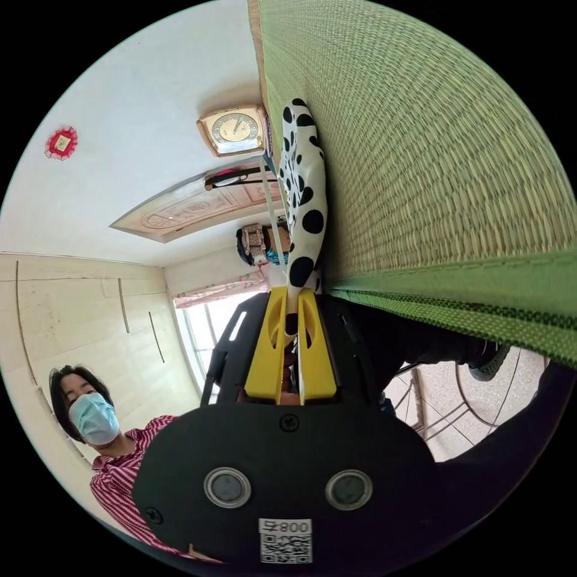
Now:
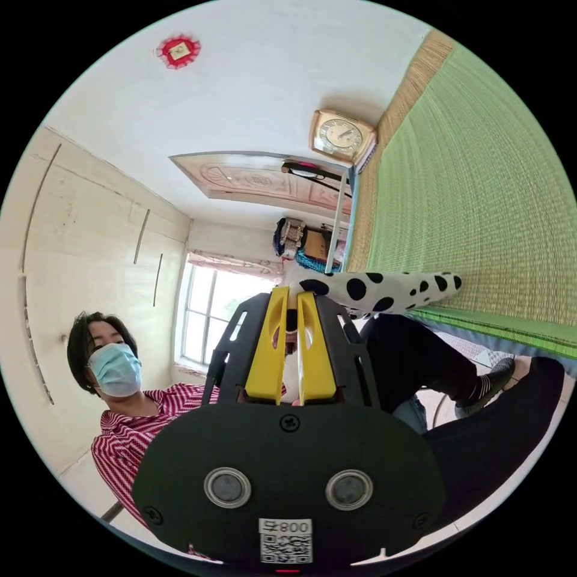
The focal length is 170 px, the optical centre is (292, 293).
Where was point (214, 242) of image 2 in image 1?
[192, 279]
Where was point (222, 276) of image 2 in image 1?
[213, 307]
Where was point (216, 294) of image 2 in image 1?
[215, 325]
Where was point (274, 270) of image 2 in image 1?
[256, 280]
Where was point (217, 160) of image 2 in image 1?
[149, 208]
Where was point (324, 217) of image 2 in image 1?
[275, 210]
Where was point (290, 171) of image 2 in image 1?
[214, 186]
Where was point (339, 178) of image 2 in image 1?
[258, 169]
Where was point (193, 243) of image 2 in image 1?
[173, 289]
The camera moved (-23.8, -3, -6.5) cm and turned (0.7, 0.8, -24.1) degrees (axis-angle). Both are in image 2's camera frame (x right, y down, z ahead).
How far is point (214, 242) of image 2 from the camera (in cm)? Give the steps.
Match in image 1: (192, 279)
Lens distortion: too large to triangulate
Depth by eye: about 328.3 cm
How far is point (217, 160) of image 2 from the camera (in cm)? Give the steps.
Match in image 1: (149, 208)
Lens distortion: too large to triangulate
Depth by eye: about 129.3 cm
